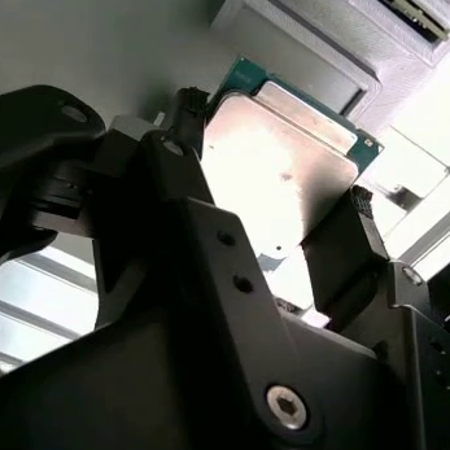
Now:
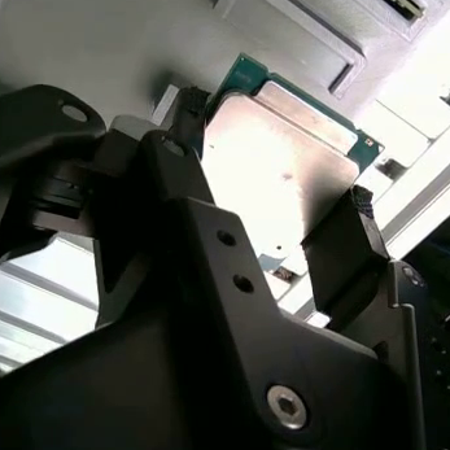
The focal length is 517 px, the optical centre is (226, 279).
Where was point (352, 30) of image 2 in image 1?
[365, 51]
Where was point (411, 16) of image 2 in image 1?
[435, 38]
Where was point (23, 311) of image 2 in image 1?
[8, 344]
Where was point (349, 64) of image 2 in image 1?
[362, 89]
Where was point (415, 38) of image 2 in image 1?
[438, 62]
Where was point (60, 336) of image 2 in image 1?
hidden
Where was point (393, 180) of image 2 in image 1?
[407, 211]
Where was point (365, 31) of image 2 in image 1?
[379, 53]
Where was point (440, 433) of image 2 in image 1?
on the gripper
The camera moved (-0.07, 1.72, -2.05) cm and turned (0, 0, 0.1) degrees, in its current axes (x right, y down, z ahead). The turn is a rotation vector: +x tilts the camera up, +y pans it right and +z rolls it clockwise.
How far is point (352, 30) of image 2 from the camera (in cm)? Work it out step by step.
Match in image 1: (365, 51)
Lens distortion: small
Without the rotation = (365, 51) rotated by (0, 0, -0.1) degrees = (365, 51)
Disparity in y = 51 - 30 = 21 px
Pixels from centre = 51 - 279 = -228 px
Depth = (focal length * move down - pixels from centre * move ahead) / disparity = (517 * 1.72 - (-228) * (-2.05)) / 21 = (889.24 - 467.4) / 21 = 421.84 / 21 = 20.1 cm
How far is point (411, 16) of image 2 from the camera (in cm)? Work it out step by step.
Match in image 1: (435, 38)
Lens distortion: too large to triangulate
Depth: about 18.0 cm
